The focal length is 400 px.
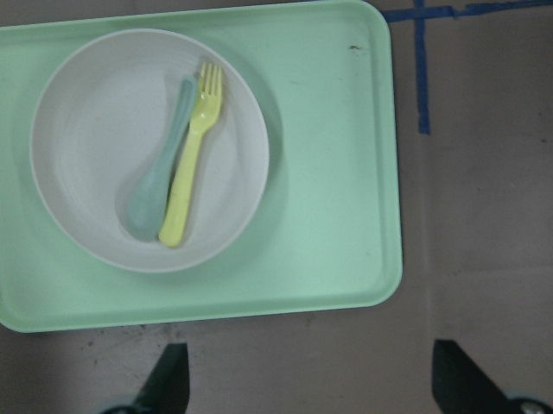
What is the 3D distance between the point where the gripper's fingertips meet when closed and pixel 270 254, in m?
0.21

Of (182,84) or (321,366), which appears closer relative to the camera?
(182,84)

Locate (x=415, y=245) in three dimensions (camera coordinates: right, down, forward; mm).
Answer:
(126, 36, 371)

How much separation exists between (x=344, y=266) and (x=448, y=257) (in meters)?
0.10

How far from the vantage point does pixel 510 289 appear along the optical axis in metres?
0.38

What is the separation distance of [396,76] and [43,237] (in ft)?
1.14

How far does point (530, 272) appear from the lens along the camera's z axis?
37.6 cm

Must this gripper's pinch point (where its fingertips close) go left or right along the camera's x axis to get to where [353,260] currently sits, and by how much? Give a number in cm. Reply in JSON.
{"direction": "right", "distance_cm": 5.8}

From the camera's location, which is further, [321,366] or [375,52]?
[321,366]

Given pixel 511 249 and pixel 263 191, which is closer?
pixel 263 191

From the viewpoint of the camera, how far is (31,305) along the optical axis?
36.8cm

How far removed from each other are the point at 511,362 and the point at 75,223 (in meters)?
0.42

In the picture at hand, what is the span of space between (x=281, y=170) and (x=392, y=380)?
228 mm

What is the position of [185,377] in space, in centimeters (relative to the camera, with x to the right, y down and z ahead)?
(-3.3, 6.0, 14.2)

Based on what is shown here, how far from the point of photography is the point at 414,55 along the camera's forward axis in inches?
13.97

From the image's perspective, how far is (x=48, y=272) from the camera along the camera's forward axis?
1.201 feet

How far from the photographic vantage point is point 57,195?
0.35 meters

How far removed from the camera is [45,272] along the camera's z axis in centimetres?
36.6

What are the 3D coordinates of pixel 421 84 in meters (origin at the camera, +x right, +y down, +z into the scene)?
(0.127, -0.109, 0.357)

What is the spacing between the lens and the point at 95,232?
0.36 m

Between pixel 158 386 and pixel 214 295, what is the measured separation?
259 millimetres

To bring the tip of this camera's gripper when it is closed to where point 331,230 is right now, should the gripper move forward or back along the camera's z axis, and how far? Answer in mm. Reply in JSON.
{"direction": "forward", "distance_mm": 208}

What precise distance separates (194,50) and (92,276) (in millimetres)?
221

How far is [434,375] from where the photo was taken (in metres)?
0.14

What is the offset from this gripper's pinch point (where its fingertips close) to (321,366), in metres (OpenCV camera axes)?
(0.030, 0.095, 0.222)
